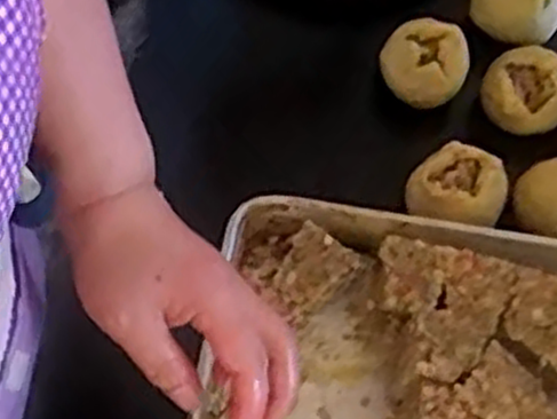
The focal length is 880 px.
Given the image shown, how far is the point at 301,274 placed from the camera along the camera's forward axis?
2.139ft

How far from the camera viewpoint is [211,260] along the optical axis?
1.429 feet

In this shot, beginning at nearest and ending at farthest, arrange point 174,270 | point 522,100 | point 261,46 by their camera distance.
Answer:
1. point 174,270
2. point 522,100
3. point 261,46

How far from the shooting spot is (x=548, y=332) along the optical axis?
641 mm

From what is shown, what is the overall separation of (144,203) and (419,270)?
10.85 inches

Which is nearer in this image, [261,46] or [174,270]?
[174,270]

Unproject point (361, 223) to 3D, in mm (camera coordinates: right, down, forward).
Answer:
(63, 12, 680)

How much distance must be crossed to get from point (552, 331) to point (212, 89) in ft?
1.448

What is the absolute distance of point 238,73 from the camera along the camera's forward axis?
922 mm

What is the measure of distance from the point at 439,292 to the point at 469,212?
0.088 m

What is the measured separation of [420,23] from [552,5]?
0.420 feet

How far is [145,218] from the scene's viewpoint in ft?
1.412

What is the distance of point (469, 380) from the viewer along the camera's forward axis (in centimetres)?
60.2

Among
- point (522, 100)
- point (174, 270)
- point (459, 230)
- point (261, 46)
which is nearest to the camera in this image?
point (174, 270)

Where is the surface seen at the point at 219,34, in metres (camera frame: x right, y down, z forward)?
(-0.063, -0.179, 0.926)

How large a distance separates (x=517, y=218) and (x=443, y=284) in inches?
4.98

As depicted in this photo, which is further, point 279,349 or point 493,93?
point 493,93

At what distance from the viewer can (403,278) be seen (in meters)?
0.654

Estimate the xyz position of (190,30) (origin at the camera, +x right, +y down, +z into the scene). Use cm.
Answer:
(-9.2, -18.4, 92.4)

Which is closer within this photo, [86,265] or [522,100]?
[86,265]

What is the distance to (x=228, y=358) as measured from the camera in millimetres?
421

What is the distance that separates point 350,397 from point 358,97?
352 mm

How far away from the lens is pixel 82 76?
429 mm
